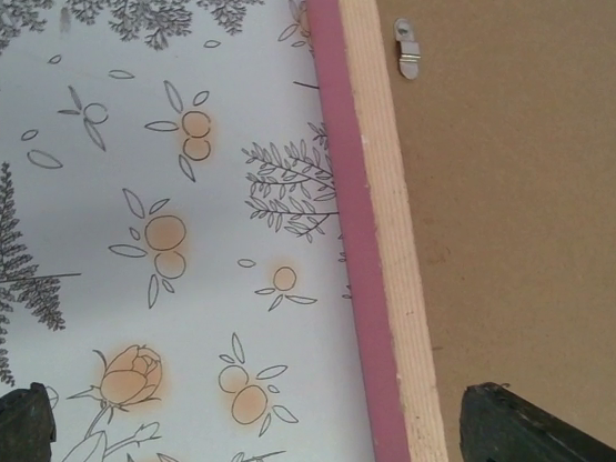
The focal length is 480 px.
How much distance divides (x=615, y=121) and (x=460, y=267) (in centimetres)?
11.7

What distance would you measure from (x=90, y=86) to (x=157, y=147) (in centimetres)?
2.7

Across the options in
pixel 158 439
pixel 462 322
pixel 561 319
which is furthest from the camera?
pixel 561 319

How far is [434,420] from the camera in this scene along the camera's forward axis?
0.533ft

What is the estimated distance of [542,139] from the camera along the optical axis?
0.707 feet

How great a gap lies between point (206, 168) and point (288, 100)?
0.040 metres

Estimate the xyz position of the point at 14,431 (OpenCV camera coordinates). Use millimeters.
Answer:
(-50, 34, 75)

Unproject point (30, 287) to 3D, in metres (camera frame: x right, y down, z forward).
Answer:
(-0.078, 0.016, 0.126)

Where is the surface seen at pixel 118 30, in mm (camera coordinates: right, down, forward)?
(-60, -63, 145)

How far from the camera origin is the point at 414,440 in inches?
6.21

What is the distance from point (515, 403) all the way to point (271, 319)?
0.089 metres

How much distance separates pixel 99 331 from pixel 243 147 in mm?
75

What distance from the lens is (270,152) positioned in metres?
0.165

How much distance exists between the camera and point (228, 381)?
0.150 metres

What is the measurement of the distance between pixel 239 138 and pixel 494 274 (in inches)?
4.39

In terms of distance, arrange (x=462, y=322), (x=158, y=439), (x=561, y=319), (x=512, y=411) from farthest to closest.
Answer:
(x=561, y=319), (x=462, y=322), (x=158, y=439), (x=512, y=411)

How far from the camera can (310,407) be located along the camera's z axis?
0.532 ft

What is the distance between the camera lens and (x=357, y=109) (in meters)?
0.160

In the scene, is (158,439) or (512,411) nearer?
(512,411)

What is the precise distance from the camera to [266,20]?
170 millimetres

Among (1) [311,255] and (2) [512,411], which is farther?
(1) [311,255]

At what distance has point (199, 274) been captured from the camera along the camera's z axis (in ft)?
0.490

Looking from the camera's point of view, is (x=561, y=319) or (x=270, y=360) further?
(x=561, y=319)
